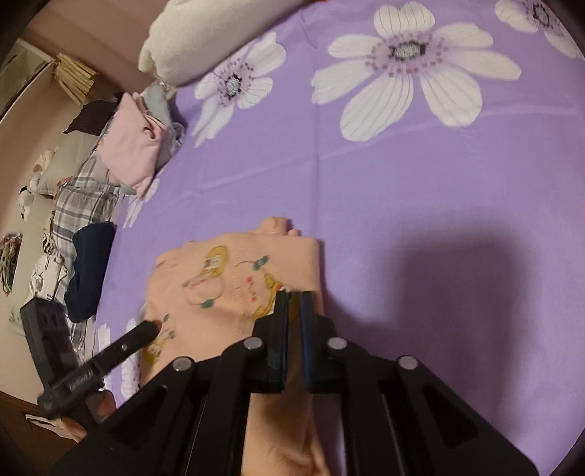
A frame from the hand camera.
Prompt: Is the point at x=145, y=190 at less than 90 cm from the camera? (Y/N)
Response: Y

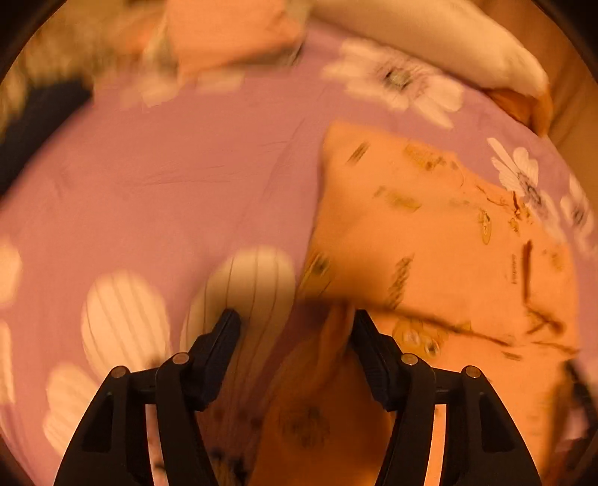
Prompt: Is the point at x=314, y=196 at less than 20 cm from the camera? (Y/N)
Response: Y

